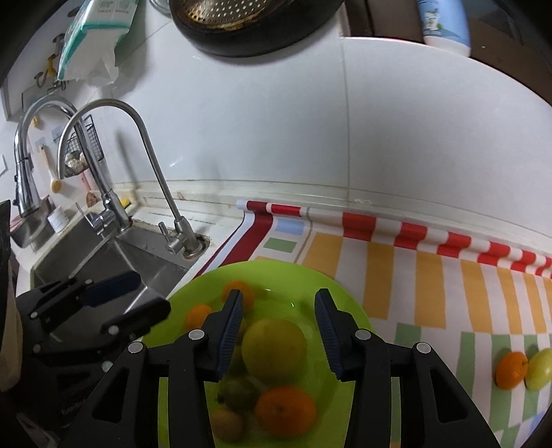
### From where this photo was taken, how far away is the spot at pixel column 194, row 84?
approximately 22.9 centimetres

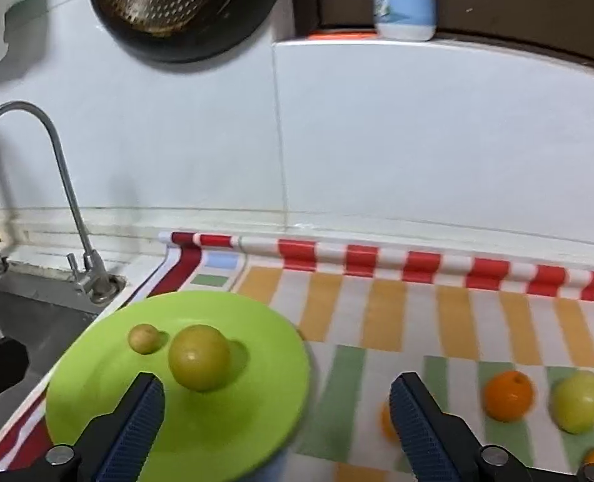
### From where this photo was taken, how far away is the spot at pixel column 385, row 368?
approximately 30.0 centimetres

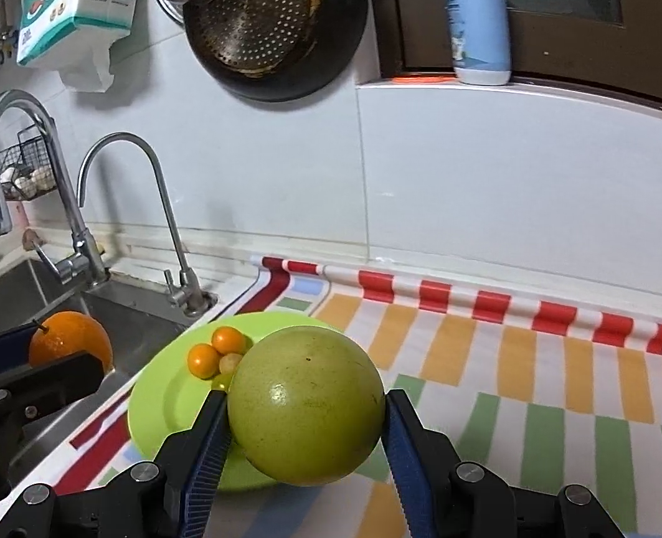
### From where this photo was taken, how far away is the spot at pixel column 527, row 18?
approximately 31.1 centimetres

